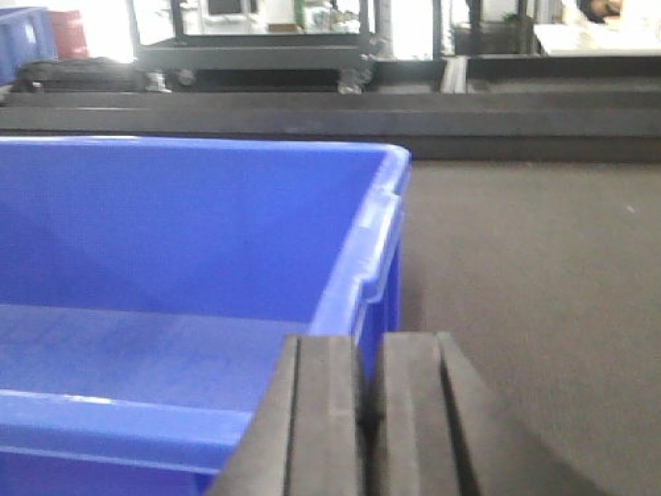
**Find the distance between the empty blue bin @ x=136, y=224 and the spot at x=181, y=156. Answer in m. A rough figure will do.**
0.08 m

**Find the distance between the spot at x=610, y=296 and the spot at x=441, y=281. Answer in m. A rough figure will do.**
0.16 m

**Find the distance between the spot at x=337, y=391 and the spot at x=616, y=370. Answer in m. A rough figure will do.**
0.48 m

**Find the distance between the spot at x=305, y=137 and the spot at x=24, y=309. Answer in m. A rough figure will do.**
0.53 m

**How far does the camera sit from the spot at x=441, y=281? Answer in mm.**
666 mm

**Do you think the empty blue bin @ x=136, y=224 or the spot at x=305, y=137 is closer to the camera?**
the empty blue bin @ x=136, y=224

